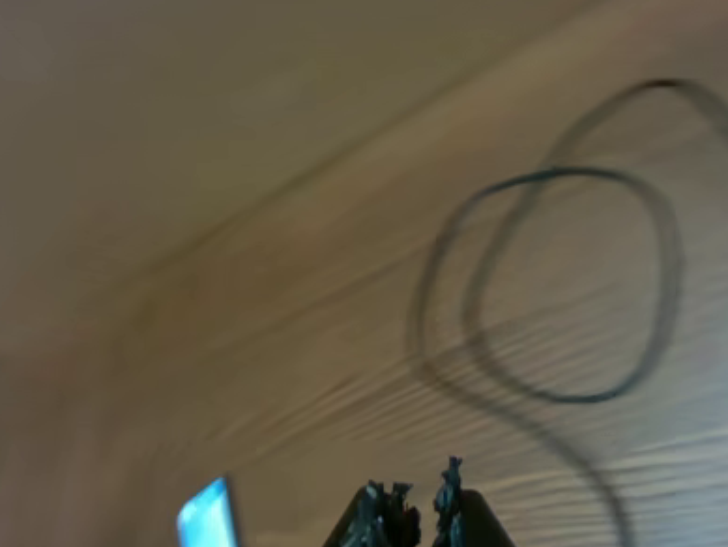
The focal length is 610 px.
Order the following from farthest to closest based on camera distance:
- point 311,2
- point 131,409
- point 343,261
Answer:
1. point 131,409
2. point 343,261
3. point 311,2

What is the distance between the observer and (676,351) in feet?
1.26

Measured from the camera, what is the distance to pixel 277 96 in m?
0.61

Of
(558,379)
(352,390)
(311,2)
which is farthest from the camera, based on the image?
(352,390)

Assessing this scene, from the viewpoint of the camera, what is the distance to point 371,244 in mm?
605

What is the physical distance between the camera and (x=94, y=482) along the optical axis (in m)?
0.80

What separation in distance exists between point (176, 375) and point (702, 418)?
58.9 cm

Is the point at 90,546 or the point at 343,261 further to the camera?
the point at 90,546

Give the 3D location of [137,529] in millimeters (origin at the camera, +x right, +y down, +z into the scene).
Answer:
(-255, 291, 709)

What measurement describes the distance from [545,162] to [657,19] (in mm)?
143

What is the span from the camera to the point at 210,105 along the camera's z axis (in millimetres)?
617

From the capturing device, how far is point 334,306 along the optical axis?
2.010ft

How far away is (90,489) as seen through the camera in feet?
2.62

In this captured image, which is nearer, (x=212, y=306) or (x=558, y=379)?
(x=558, y=379)

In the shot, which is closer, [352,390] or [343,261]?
[352,390]

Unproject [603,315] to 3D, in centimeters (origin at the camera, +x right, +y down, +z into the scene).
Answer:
(17.4, 3.1, 42.5)

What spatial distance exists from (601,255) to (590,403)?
0.11 meters

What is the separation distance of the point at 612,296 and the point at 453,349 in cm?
13.9

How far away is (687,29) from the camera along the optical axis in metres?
0.45

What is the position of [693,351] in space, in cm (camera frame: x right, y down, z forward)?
(21.7, 5.1, 37.7)

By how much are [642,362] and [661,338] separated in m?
0.02

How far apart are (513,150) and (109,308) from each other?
0.65 meters

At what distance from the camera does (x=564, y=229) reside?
1.536 feet
